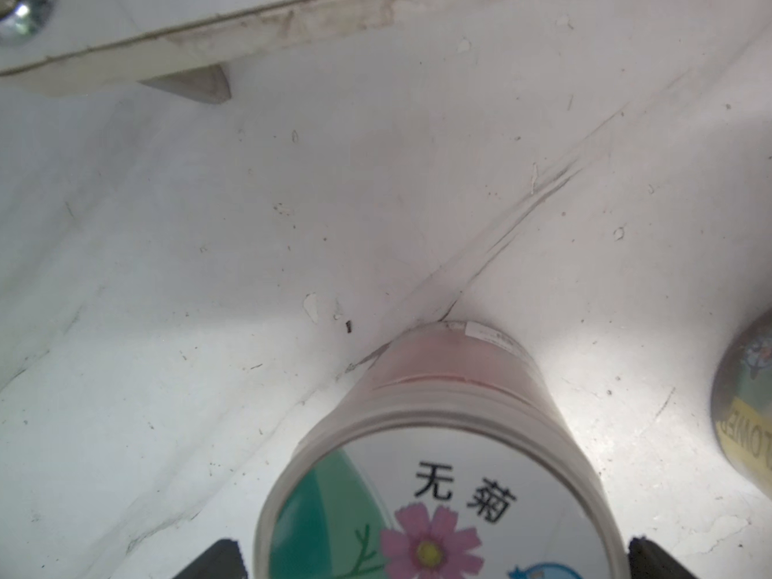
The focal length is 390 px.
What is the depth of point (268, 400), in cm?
17.4
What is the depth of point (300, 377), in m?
0.170
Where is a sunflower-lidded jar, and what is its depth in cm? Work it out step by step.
Position in the image: (442, 564)
Edges: (263, 507), (608, 507)
Apparent size = 608 - 263 = 345 px
Actual size ≈ 7.3 cm
Depth = focal length · actual size / apparent size = 390 · 7.3 / 345 = 8.3 cm
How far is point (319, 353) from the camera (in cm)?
16.7
